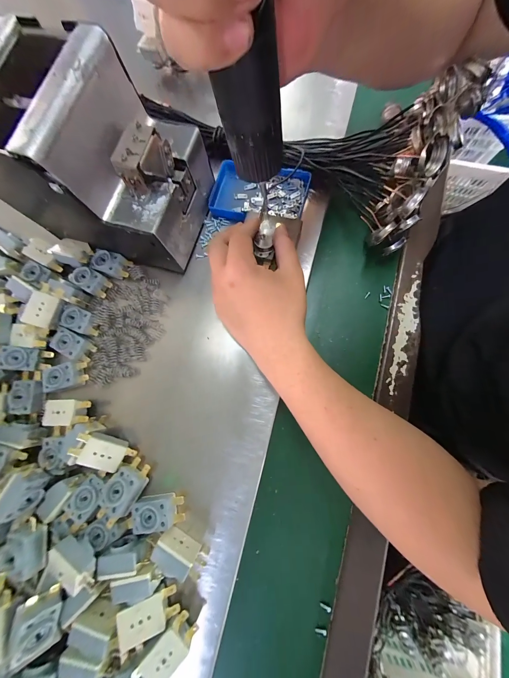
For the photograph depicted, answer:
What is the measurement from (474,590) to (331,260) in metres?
0.314

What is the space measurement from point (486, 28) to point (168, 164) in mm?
299

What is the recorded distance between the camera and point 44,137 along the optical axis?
0.548 ft

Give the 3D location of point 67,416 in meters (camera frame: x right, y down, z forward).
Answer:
(-0.198, 0.082, 0.251)

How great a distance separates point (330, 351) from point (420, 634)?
0.859 m

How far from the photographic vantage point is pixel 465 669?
621 mm

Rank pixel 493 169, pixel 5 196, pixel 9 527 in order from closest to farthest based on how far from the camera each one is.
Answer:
pixel 9 527 < pixel 5 196 < pixel 493 169

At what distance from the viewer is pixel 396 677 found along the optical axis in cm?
58.7

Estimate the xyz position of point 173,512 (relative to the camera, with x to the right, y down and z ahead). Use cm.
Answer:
(-8.0, 17.1, 23.4)

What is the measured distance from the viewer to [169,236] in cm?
23.9

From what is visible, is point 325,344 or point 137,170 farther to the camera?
point 325,344

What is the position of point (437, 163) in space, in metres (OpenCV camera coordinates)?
(0.155, -0.149, 0.201)

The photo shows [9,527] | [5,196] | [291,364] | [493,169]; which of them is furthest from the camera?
[493,169]

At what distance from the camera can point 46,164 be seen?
0.563 ft

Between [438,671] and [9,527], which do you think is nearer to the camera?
[9,527]

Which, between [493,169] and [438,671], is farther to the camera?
[493,169]

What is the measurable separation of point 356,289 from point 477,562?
251mm

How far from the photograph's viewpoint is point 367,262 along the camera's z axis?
0.301 metres

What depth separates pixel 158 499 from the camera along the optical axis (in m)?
0.234

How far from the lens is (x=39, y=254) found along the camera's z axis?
294 millimetres

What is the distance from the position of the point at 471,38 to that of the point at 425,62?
42mm

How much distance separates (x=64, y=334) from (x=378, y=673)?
0.976m

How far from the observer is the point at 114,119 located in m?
0.210
